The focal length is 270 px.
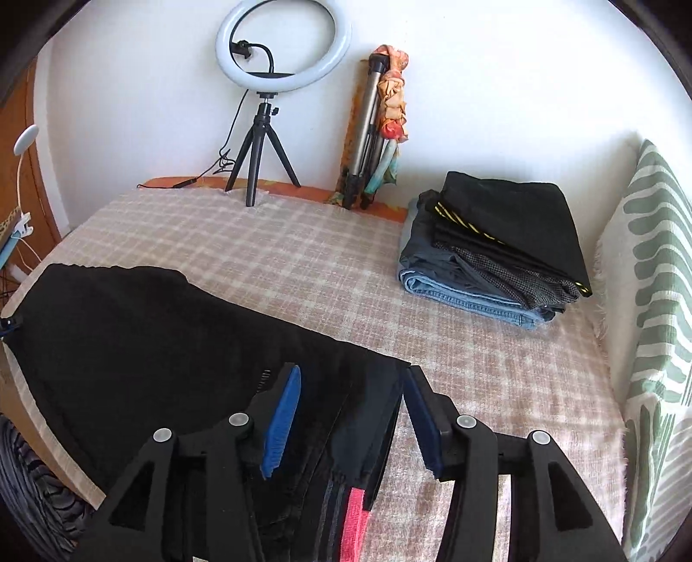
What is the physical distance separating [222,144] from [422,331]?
0.606m

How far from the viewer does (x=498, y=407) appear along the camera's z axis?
233mm

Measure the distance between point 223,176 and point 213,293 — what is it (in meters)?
0.440

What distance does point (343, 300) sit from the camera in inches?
12.31

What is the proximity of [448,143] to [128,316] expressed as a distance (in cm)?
57.3

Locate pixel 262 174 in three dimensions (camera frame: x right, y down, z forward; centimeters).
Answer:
(-20.3, -29.2, 55.4)

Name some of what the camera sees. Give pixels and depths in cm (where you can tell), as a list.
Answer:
- pants (143, 342): 20.9 cm
- pink label (355, 519): 13.9 cm
- green-patterned pillow (649, 324)
- tripod (268, 108): 38.4 cm

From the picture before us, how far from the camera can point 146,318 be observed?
230mm

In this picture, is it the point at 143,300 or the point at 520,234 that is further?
the point at 520,234

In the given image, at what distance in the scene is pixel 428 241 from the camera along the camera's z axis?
1.019 ft

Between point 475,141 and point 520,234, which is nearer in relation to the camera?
point 520,234

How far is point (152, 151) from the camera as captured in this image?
543mm

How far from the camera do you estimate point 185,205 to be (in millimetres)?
440

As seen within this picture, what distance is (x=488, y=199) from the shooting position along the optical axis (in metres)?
0.327

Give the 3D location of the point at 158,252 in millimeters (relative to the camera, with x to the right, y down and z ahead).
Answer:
(-295, -72, 330)

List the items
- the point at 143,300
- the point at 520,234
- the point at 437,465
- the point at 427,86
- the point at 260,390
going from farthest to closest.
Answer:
the point at 427,86, the point at 520,234, the point at 143,300, the point at 260,390, the point at 437,465

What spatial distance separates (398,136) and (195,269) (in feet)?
1.225

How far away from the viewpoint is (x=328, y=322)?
0.286 m
